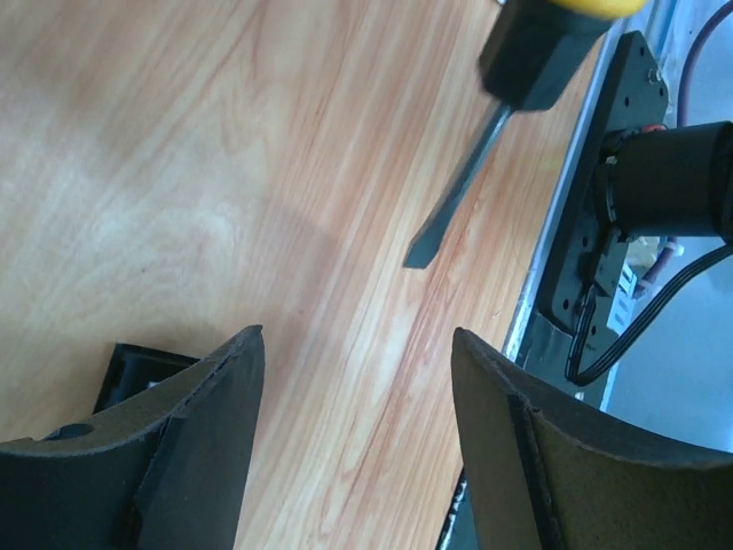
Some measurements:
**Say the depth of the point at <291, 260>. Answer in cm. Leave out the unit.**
17.6

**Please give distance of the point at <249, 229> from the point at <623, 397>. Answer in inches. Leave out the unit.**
12.3

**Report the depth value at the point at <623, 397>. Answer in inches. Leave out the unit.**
14.1

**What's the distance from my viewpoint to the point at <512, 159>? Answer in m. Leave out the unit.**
0.258

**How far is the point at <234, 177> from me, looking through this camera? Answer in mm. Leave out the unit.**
160

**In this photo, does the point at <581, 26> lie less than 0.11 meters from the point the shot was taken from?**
yes

